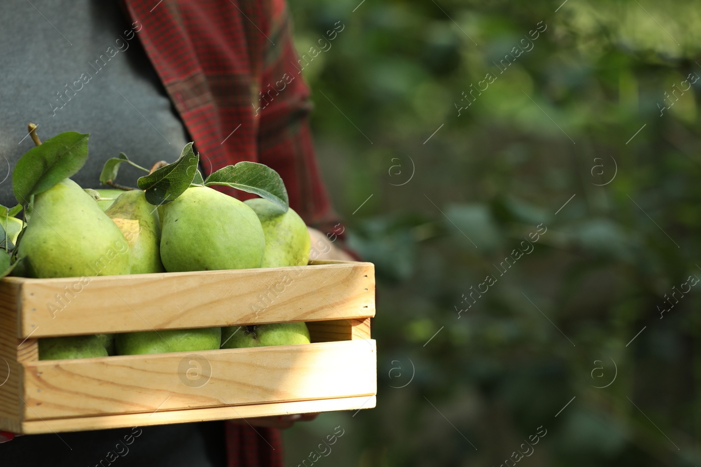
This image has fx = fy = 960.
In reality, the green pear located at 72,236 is 7.8 cm wide.
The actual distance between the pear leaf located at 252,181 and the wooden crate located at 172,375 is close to 18.7 cm.
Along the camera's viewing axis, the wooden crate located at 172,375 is 67.5 cm out.
